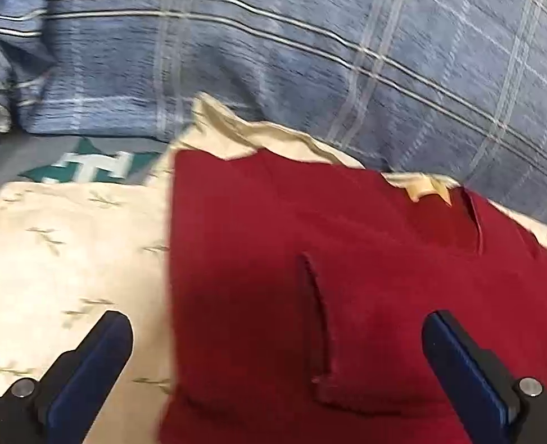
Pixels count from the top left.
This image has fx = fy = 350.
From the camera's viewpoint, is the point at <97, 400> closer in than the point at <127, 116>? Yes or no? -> yes
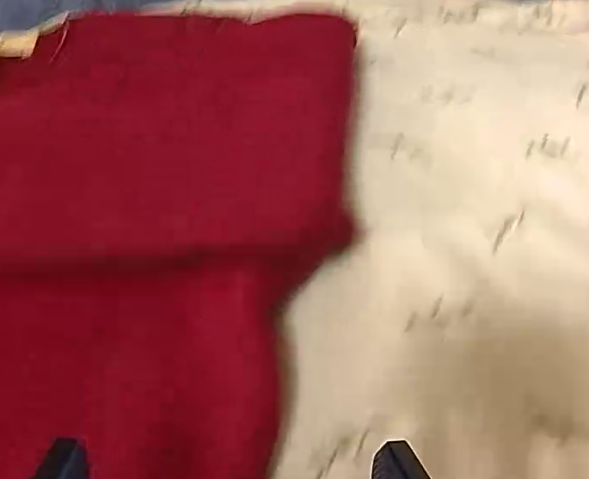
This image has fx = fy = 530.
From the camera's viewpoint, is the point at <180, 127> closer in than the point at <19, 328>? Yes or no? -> no
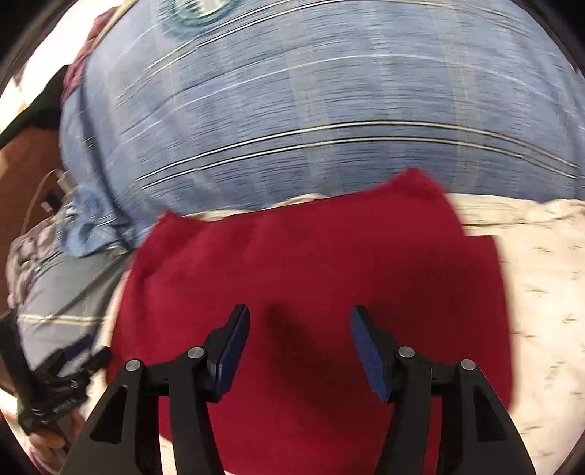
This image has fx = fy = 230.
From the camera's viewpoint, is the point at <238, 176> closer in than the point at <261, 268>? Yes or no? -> no
